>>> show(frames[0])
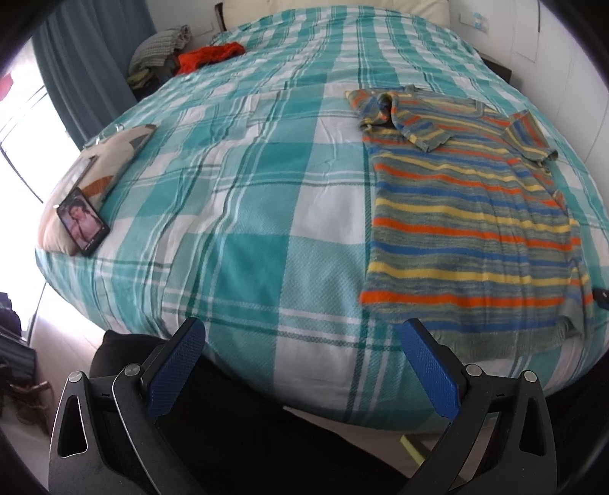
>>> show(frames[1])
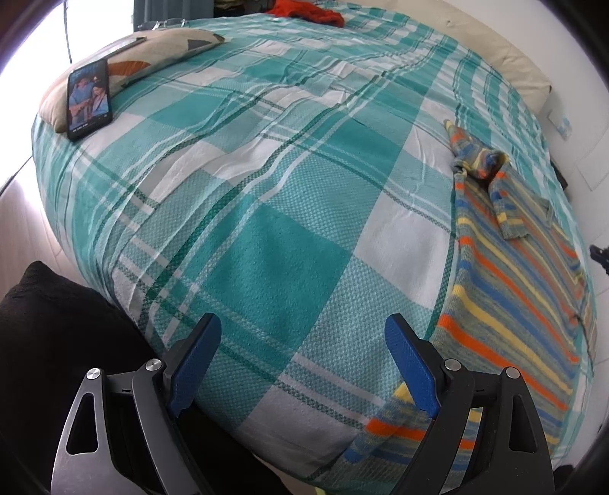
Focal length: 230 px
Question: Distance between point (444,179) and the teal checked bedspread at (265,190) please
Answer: 20.2 cm

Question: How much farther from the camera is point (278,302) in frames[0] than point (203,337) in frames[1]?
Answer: 12.0 cm

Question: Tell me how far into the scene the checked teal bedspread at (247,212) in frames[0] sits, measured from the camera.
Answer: 25.9 cm

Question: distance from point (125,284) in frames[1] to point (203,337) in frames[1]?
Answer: 8.3 cm

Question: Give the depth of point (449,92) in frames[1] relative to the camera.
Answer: 46.3 cm

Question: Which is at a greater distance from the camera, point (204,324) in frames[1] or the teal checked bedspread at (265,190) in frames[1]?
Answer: the teal checked bedspread at (265,190) in frames[1]

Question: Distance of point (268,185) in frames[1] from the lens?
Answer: 17.0 cm

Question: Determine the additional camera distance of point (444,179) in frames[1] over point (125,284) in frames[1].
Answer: 10.1 cm

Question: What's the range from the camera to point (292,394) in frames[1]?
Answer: 12.4 cm

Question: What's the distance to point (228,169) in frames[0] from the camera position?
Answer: 31.2 cm

